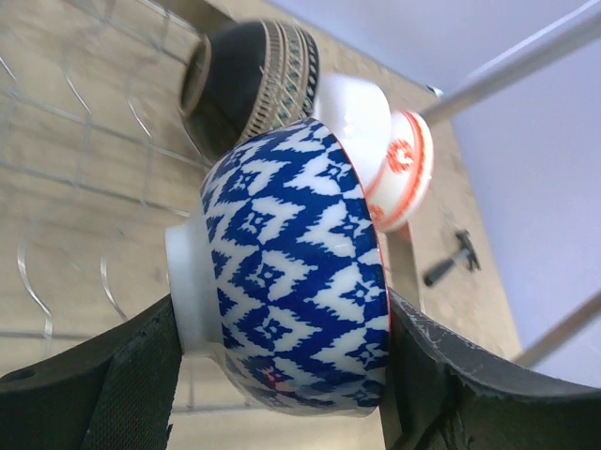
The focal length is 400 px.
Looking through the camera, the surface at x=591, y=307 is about 27.0 cm away.
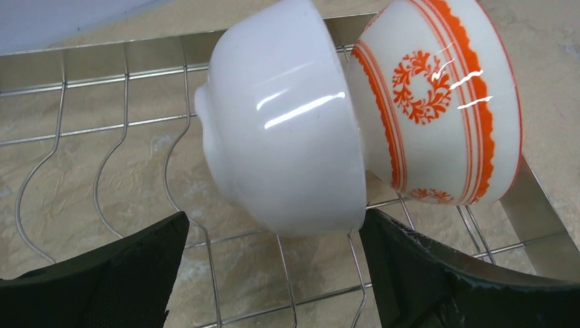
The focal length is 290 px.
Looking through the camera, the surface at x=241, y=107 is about 10.0 cm away.
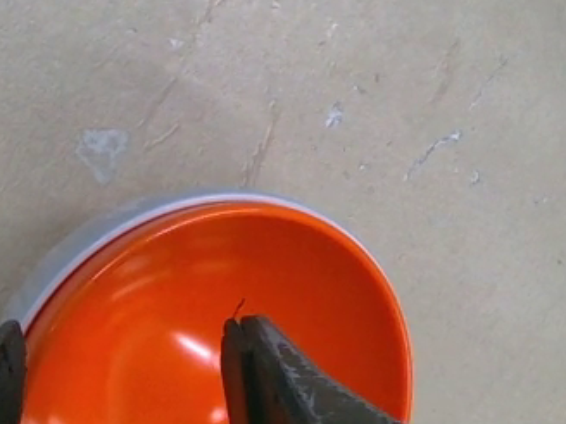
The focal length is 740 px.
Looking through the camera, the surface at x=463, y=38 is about 28.9 cm away.
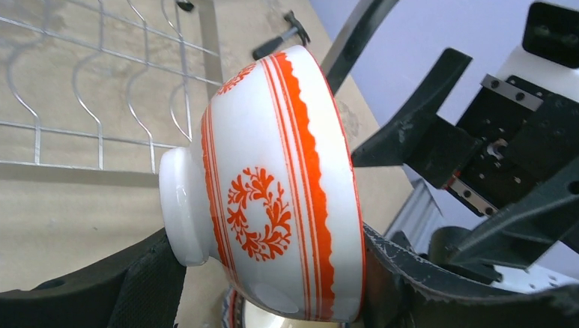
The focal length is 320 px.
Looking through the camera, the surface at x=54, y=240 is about 23.5 cm away.
